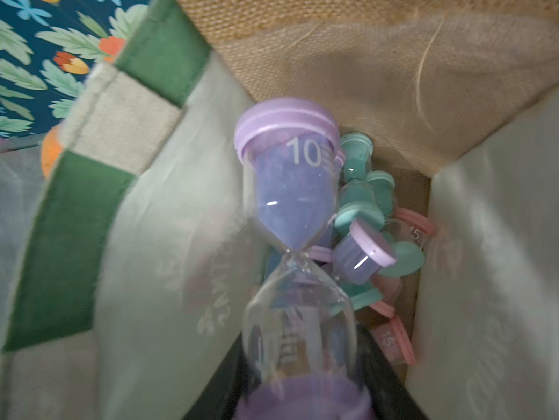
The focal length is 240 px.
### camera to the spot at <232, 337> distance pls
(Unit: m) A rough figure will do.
Around 0.20 metres.

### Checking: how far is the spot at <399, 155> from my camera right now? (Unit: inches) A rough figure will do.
9 inches, roughly.

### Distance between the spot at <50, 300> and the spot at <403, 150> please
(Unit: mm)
I'd say 258 millimetres.

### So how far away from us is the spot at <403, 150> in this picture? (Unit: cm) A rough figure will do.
It's roughly 22 centimetres from the lens.

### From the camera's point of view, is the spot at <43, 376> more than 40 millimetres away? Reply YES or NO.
YES

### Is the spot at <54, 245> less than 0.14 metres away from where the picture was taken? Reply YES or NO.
YES

